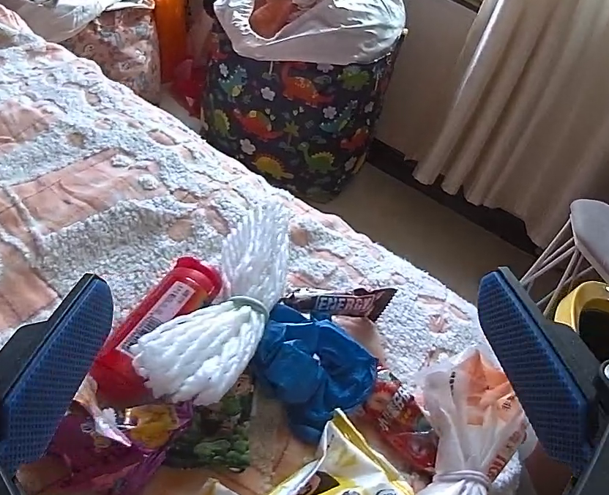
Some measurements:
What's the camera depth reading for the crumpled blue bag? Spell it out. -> two hundred twenty-nine millimetres
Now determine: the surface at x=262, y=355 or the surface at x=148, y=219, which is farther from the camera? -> the surface at x=148, y=219
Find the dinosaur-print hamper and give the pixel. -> x=304, y=116
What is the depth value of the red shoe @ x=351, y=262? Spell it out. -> not found
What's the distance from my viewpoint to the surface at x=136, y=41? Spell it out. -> one thousand one hundred sixty-four millimetres
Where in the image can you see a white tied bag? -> x=216, y=329
